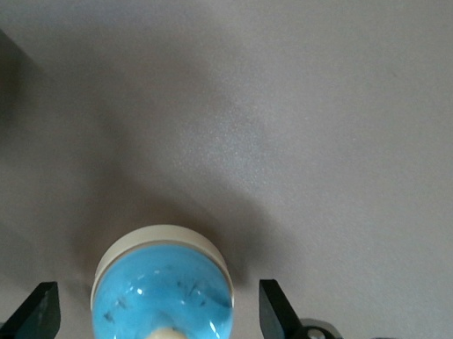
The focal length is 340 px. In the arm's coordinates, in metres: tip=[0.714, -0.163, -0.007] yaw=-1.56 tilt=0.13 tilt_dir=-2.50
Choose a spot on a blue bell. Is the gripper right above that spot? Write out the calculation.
Blue bell: pixel (163, 298)
Spot straight below the gripper: (158, 286)
Gap right in the picture ≈ 0.001 m
Gap up in the picture ≈ 0.020 m, after correcting for the viewing angle (in raw pixels, the point is below the landing spot)
Picture right, in the arm's axes = (cos(yaw), sin(yaw)) = (cos(-1.56), sin(-1.56)) = (0.011, -1.000)
Picture up, in the arm's axes = (-sin(yaw), cos(yaw)) = (1.000, 0.011)
Move = gap right × picture right + gap up × picture up = 0.001 × (0.011, -1.000) + 0.020 × (1.000, 0.011) = (0.020, -0.001) m
Goal = tip + move = (0.714, -0.163) + (0.020, -0.001) = (0.734, -0.164) m
Distance to move = √(0.020² + (-0.001)²) = 0.02002 m
Lined up (within 0.02 m)? 0.02002 ≥ 0.02, so no
